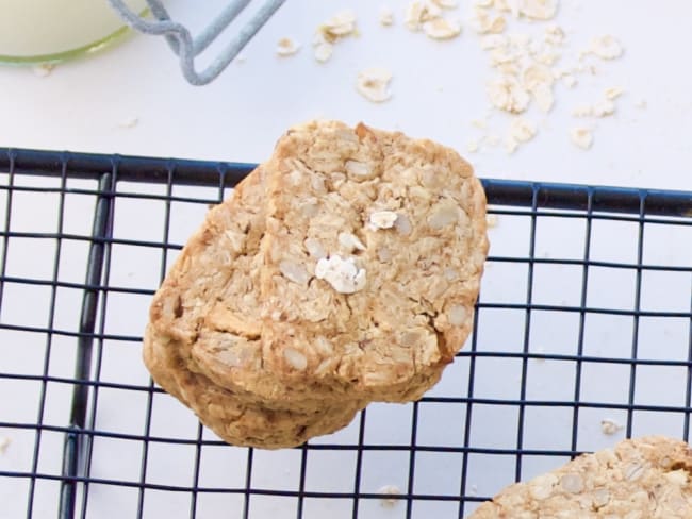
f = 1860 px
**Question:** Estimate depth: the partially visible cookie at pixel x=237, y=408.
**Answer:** The range from the camera to the partially visible cookie at pixel x=237, y=408 is 41.9 cm.

